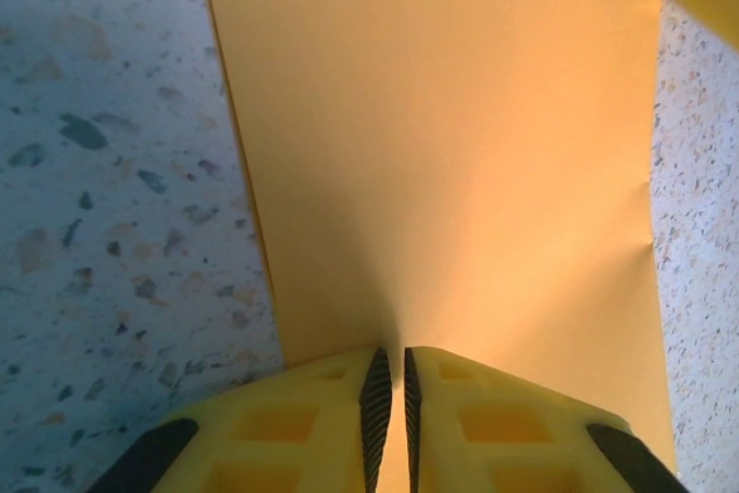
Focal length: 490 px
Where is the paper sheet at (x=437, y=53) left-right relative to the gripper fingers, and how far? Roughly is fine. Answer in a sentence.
It's 7 millimetres to the right.
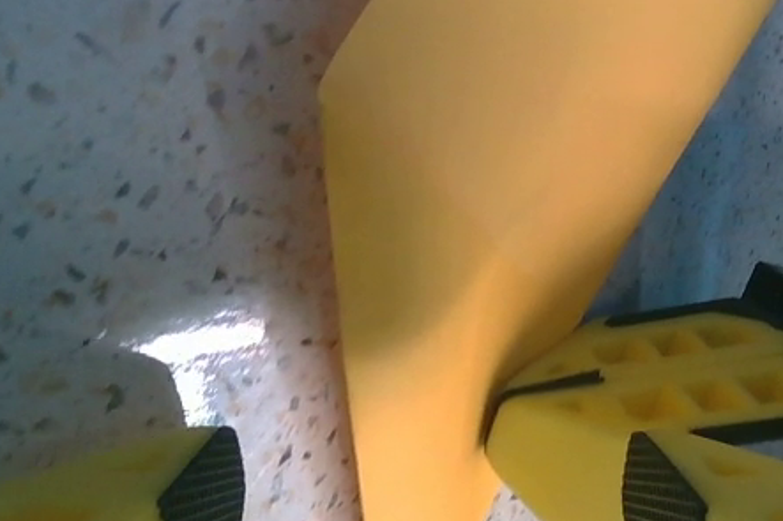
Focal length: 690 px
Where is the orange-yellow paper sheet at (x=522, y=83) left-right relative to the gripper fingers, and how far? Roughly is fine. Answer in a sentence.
It's 15 millimetres to the right.
